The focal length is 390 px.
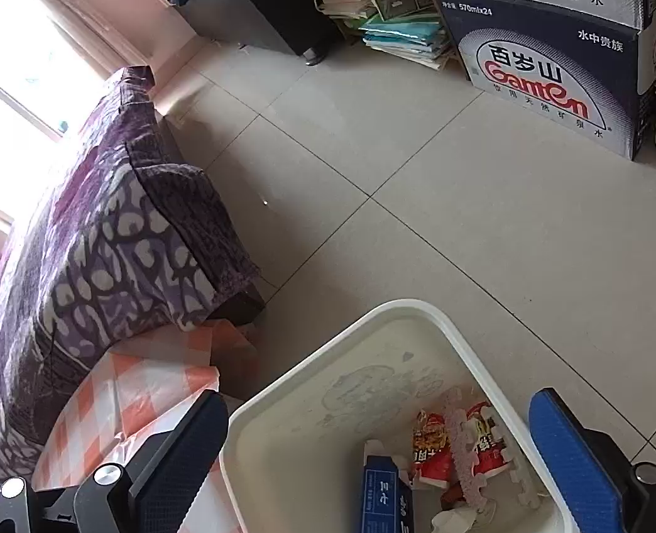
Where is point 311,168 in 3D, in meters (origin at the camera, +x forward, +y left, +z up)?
(0.835, 0.040, 0.214)

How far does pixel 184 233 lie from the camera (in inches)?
20.08

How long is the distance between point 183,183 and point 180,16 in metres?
2.067

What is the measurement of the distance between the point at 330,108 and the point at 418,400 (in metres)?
0.747

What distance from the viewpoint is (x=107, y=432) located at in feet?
1.331

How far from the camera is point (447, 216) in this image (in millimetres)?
594

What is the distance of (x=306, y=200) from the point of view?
31.18 inches

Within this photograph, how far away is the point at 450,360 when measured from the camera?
1.125ft

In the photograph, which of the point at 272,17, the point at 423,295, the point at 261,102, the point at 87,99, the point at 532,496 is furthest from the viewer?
the point at 87,99

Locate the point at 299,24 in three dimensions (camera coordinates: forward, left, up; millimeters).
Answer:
(938, 102, 680)

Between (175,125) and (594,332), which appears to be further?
(175,125)

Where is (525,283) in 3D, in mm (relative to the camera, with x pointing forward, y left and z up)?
(479, -268, -21)

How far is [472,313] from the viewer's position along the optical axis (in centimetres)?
50.4

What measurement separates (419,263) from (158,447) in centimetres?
53.6

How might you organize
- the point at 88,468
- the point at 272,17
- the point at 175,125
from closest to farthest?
1. the point at 88,468
2. the point at 272,17
3. the point at 175,125

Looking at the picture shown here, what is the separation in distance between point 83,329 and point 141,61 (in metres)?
1.980

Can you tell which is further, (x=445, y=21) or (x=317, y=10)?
(x=317, y=10)

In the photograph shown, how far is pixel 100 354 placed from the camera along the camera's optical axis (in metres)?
0.517

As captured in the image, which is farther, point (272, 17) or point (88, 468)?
point (272, 17)

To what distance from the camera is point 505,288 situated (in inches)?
19.37

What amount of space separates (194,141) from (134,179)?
880 mm

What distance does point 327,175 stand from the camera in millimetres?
793

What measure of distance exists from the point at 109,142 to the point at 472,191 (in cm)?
67.9
